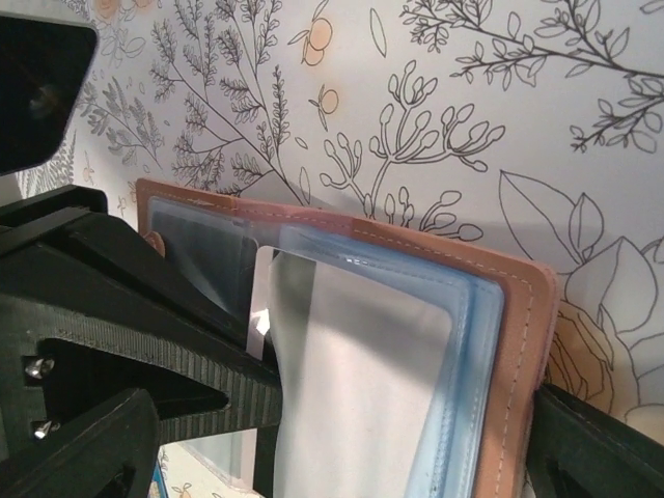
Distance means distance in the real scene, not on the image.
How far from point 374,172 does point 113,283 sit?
76 mm

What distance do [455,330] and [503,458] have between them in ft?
0.092

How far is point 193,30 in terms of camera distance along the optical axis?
17.6 cm

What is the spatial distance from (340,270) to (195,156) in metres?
0.100

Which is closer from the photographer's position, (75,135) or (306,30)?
(306,30)

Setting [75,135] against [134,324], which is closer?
[134,324]

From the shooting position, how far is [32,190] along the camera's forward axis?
1.084ft

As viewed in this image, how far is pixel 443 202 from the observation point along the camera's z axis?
10.8 centimetres

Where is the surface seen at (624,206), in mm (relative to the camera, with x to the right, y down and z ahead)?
(55, -8, 83)

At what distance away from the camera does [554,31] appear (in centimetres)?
8.9

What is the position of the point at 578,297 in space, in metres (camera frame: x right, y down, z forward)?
(0.050, 0.010, 0.089)

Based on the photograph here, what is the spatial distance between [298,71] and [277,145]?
0.079 feet

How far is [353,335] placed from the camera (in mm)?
111

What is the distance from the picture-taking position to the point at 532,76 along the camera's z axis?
0.093 m

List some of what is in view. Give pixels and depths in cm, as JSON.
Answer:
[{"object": "card holder", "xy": [518, 334], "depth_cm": 8.8}]

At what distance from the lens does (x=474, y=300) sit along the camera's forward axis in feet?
0.298

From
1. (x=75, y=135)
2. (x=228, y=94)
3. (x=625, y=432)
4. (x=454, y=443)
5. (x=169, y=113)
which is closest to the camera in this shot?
(x=625, y=432)

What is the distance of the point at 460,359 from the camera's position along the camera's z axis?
0.307ft
